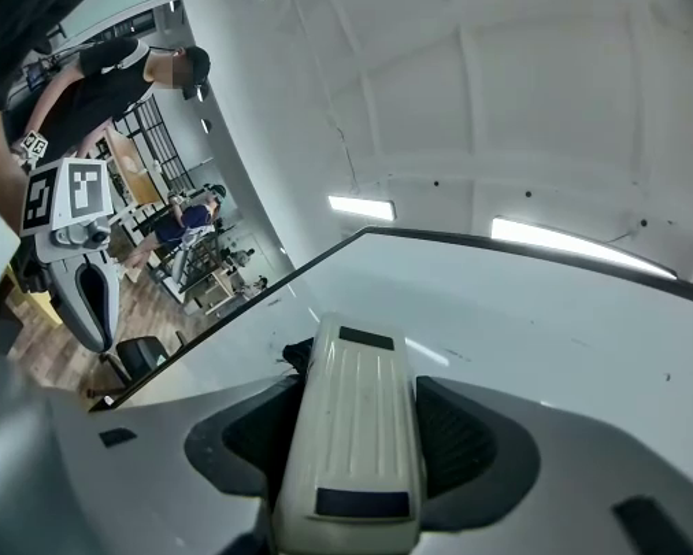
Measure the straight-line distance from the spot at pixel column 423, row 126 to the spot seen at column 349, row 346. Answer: Roughly 282 centimeters.
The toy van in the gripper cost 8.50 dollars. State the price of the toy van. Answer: 8.50 dollars
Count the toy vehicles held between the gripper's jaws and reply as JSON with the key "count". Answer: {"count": 1}
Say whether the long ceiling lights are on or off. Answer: on
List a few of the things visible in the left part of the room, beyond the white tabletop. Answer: people, tables, a black chair, wooden floor
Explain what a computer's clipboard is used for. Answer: It temporarily holds copied or cut data so that it can be pasted elsewhere.
